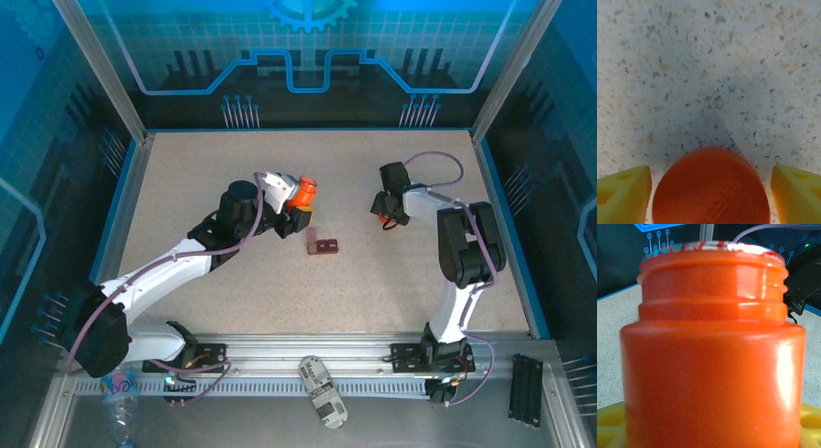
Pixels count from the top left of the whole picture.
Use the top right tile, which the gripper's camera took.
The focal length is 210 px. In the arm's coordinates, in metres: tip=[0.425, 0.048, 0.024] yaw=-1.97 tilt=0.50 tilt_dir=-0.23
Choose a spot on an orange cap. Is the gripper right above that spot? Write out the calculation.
Orange cap: at (710, 187)
Where the gripper would land: (711, 176)
Offset right in the picture ~ 0.000 m
Offset up in the picture ~ -0.001 m
Picture right, in the arm's axes = (cos(yaw), sin(yaw)) = (cos(-1.97), sin(-1.97)) = (-0.389, -0.921)
Picture up, in the arm's axes = (-sin(yaw), cos(yaw)) = (0.921, -0.389)
Move = offset right * picture right + offset up * picture up = 0.000 * (-0.389, -0.921) + (-0.001) * (0.921, -0.389) = (-0.001, 0.000) m
New position = tip + move = (0.425, 0.048) + (-0.001, 0.000) = (0.424, 0.048) m
Length of the move = sqrt((-0.001)**2 + 0.000**2) = 0.001 m
Lined up (within 0.02 m)? 0.001 < 0.02, so yes
